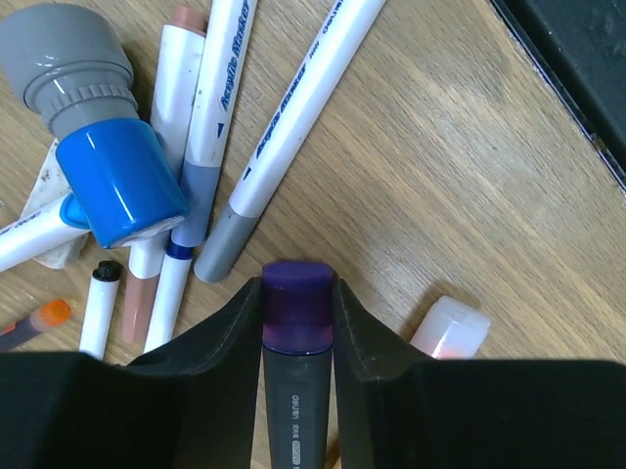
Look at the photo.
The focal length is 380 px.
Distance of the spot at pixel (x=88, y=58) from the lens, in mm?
104
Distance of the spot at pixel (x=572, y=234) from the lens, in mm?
142
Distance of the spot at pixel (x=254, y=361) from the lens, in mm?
107
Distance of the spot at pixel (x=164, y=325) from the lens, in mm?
149
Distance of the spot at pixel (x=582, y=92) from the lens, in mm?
127
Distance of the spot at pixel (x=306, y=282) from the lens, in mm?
131
